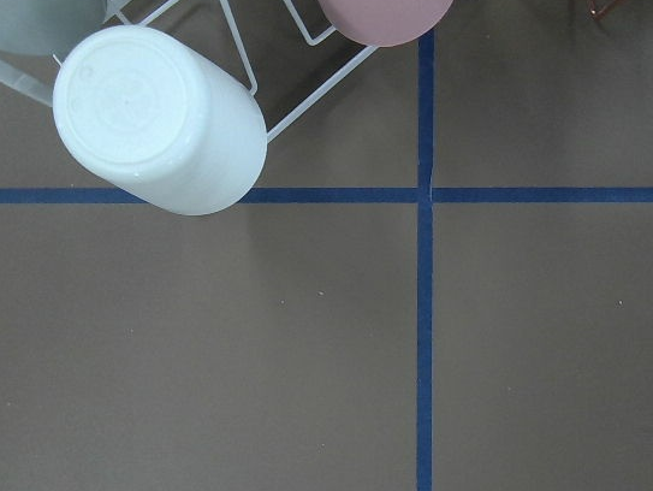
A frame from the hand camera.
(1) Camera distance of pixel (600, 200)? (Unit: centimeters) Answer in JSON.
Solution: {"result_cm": 35.4}
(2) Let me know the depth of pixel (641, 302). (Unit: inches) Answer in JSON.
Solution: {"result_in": 13.9}
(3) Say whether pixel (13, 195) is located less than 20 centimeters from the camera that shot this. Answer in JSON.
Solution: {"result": false}
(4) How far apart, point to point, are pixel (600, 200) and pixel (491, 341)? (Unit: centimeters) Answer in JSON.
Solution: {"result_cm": 11.4}
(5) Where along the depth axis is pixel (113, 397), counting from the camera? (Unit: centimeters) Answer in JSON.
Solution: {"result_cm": 37.2}
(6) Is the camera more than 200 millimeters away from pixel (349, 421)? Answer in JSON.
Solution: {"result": true}
